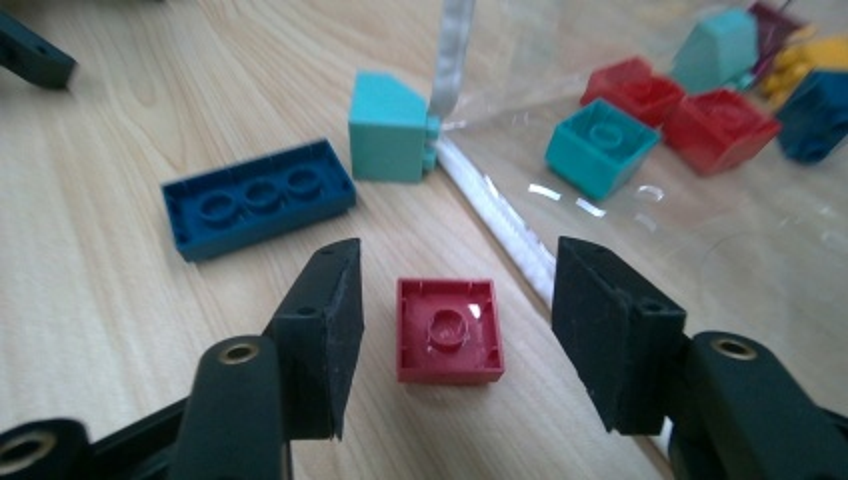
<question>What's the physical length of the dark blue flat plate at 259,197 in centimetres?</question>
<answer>6.4 cm</answer>
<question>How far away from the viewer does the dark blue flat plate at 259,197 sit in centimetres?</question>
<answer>16.6 cm</answer>
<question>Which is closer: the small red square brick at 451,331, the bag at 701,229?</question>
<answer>The small red square brick</answer>
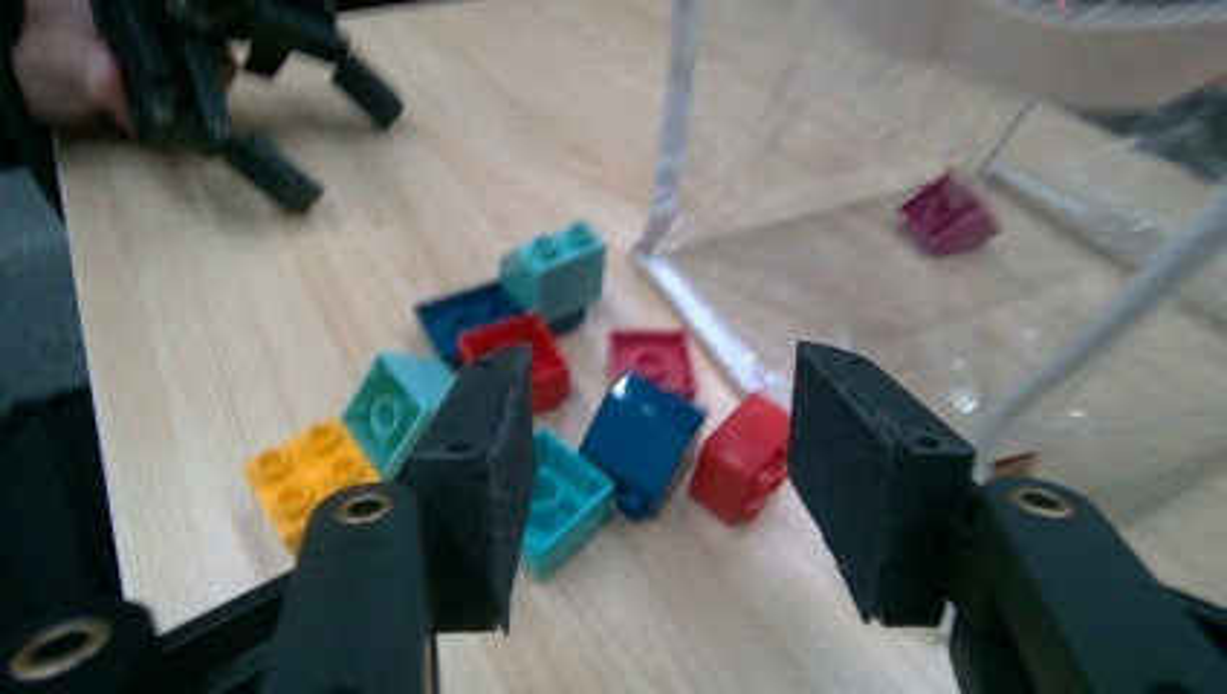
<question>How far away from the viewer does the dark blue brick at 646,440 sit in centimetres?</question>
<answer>20.3 cm</answer>
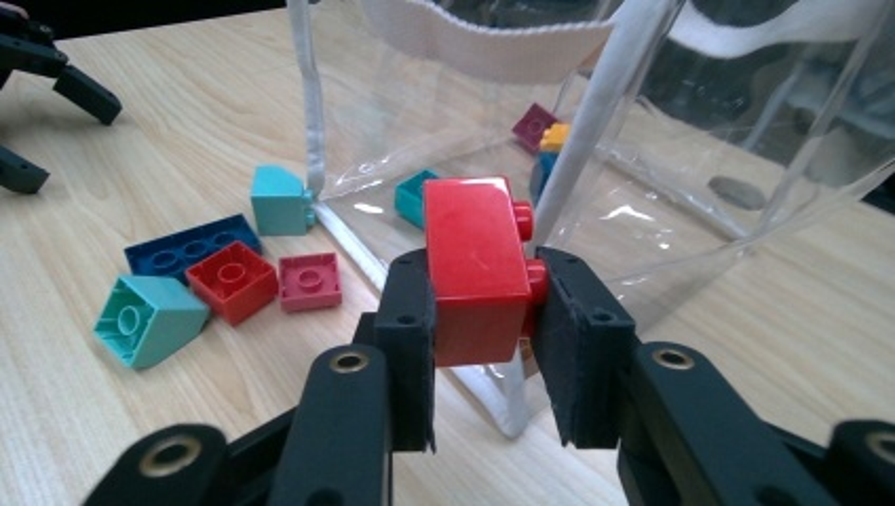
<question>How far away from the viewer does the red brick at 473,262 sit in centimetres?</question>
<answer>9.5 cm</answer>
